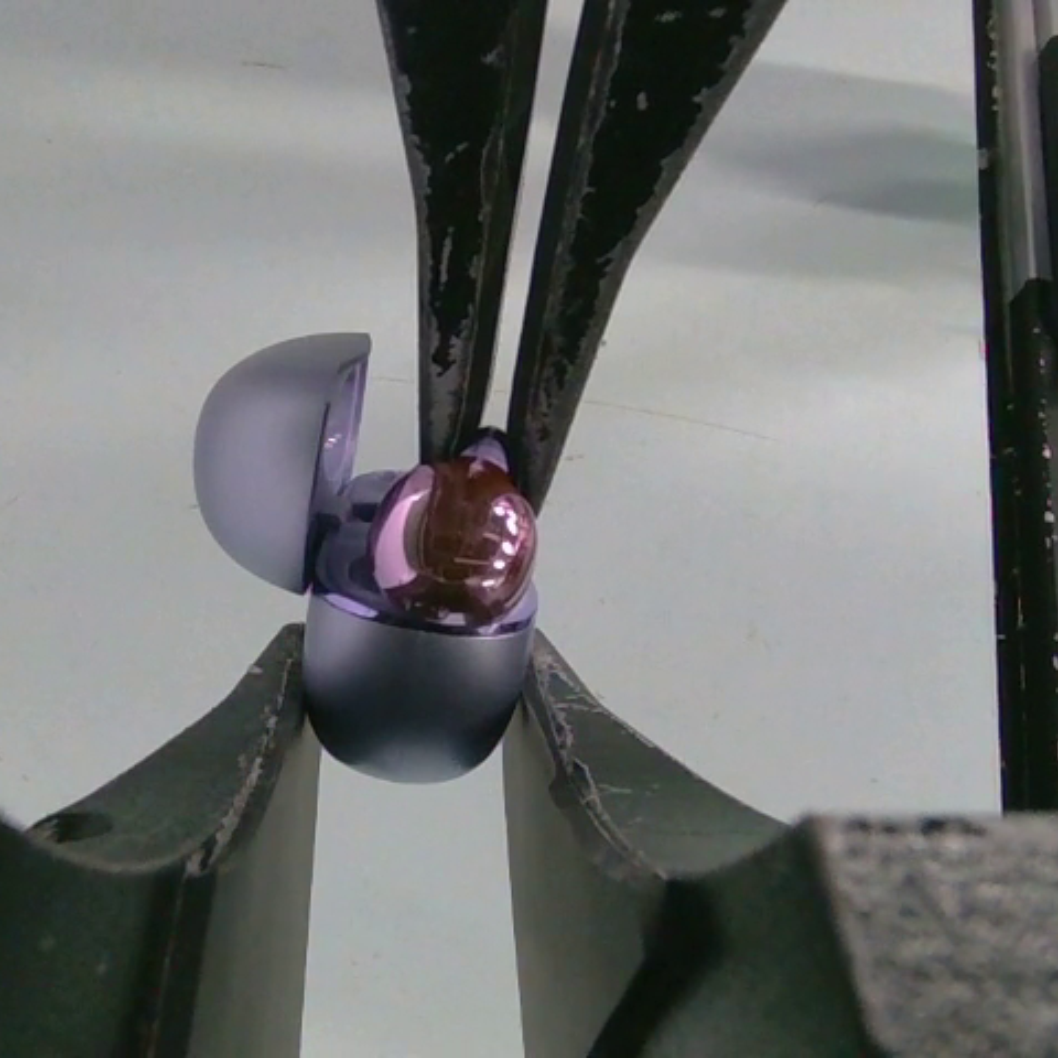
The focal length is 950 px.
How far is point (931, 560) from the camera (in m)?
0.40
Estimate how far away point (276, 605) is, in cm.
39.8
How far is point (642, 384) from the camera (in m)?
0.44
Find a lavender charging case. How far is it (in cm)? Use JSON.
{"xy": [419, 702], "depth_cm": 11.1}
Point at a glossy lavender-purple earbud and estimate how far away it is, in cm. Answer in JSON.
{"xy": [459, 541], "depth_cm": 10.5}
